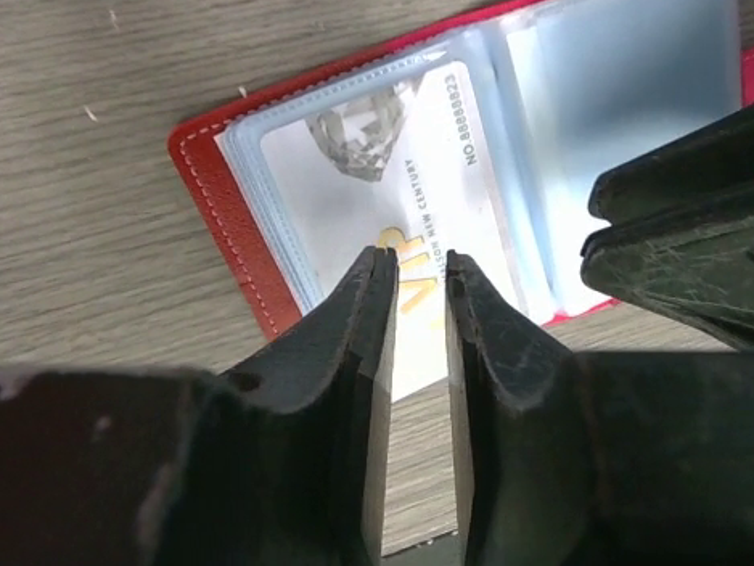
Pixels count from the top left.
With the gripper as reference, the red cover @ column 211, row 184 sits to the left.
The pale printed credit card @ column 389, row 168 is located 2.8 cm from the end effector's fingertips.
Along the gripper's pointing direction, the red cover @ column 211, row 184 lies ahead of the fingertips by 2.0 cm.
